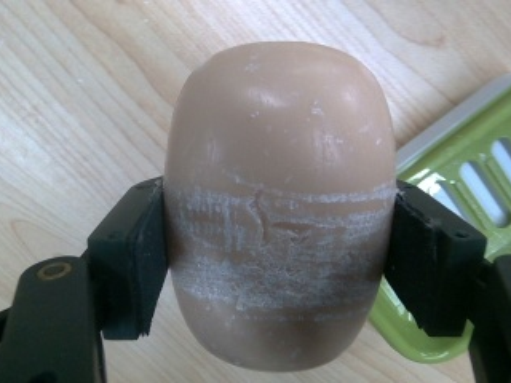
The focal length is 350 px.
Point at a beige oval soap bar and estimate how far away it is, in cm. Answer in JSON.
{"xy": [281, 187], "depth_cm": 7.3}
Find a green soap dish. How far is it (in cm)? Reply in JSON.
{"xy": [497, 160], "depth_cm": 16.5}
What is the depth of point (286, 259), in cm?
7.9
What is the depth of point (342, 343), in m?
0.090
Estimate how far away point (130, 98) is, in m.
0.172
